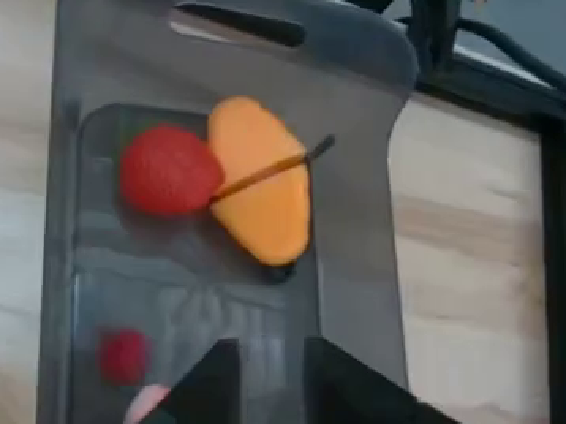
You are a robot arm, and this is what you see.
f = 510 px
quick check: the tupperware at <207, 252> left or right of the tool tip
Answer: Pretty sure it's left.
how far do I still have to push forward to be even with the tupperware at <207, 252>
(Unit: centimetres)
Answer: Approx. 14.1 cm.
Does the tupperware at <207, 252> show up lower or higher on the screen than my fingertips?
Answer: In the picture, the tupperware at <207, 252> appears higher than the fingertips.
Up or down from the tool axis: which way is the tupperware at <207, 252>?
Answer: Move the gripper down.
